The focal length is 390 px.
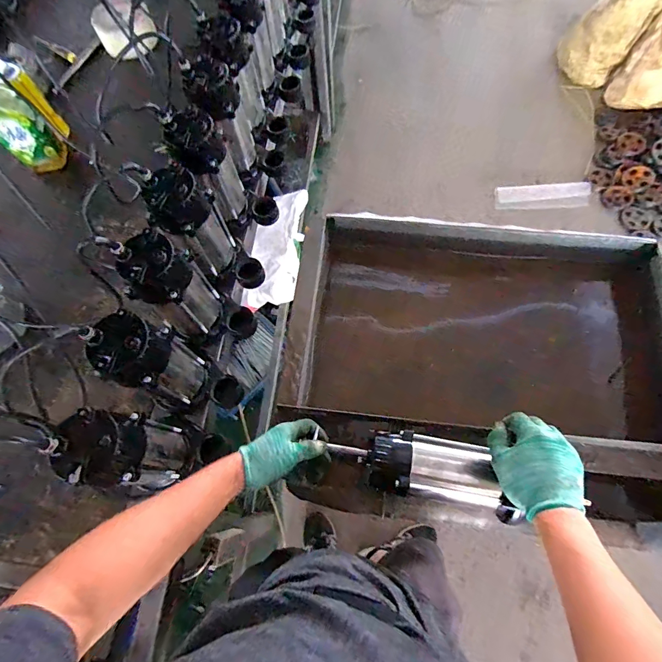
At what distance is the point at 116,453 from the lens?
0.472 metres

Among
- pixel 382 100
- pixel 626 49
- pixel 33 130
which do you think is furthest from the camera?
pixel 382 100

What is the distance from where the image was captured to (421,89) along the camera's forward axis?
2258 mm

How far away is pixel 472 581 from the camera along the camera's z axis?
4.483 ft

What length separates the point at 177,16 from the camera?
37.23 inches

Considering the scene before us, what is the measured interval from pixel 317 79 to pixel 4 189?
133.5cm

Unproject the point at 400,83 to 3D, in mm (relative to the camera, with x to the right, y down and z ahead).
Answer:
(405, -1437, 2259)

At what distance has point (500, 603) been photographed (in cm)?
131.4

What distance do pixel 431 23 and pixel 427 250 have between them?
1930 millimetres

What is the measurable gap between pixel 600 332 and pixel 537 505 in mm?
621

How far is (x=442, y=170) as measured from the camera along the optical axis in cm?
188.8

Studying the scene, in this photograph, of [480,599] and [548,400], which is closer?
[548,400]

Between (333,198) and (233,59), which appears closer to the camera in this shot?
(233,59)

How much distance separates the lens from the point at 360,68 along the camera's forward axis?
2280 millimetres

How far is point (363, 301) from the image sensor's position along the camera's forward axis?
3.151 ft

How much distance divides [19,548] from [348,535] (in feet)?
3.246

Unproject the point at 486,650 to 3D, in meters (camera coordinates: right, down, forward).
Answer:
(0.514, 1.056, 1.285)

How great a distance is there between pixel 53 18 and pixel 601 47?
6.924ft

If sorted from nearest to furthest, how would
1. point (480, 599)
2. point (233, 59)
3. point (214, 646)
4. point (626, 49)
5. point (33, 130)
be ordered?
point (214, 646)
point (233, 59)
point (33, 130)
point (480, 599)
point (626, 49)

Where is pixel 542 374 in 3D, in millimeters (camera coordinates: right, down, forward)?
(519, 106, 952)

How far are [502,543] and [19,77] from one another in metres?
1.902

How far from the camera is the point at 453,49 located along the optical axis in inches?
86.39
